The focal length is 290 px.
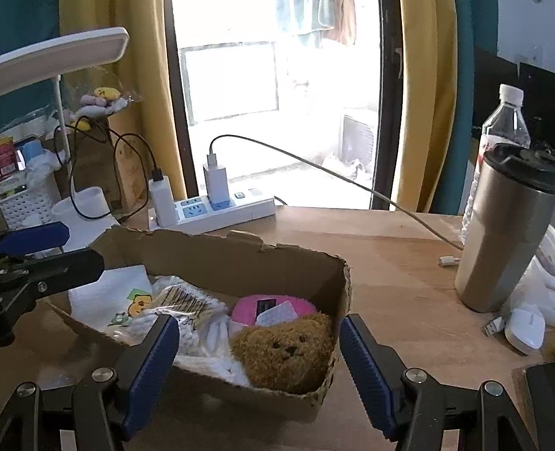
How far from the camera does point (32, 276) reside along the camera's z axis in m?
0.10

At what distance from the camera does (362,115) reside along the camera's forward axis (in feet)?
5.05

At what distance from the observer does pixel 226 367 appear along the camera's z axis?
0.18 m

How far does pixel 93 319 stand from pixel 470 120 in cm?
111.6

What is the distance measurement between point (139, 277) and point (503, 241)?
1.241 ft

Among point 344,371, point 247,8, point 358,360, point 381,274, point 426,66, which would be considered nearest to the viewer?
point 358,360

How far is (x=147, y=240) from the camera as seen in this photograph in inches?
11.41

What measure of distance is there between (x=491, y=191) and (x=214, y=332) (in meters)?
0.27

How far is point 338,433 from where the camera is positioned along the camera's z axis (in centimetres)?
16.8

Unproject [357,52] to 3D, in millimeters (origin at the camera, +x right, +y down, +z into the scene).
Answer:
(436, -924, 1290)

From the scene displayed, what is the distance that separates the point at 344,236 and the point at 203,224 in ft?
0.64

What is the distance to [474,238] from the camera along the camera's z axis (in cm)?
23.9

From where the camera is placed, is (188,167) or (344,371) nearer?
(344,371)

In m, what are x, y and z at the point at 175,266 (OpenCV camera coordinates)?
(-0.110, 0.044, 0.295)

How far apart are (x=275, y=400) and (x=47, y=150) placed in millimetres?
481

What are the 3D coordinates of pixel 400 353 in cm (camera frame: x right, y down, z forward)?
(11.2, 11.3, 22.2)

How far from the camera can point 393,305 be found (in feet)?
0.90

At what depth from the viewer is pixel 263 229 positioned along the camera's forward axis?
0.41 metres

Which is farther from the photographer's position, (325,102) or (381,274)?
(325,102)

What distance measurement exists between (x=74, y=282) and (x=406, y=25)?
94.5 cm

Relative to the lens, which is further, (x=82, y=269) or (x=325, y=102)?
(x=325, y=102)

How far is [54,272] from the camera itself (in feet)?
0.34

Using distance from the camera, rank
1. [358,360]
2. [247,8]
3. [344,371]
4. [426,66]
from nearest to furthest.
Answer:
[358,360] < [344,371] < [426,66] < [247,8]
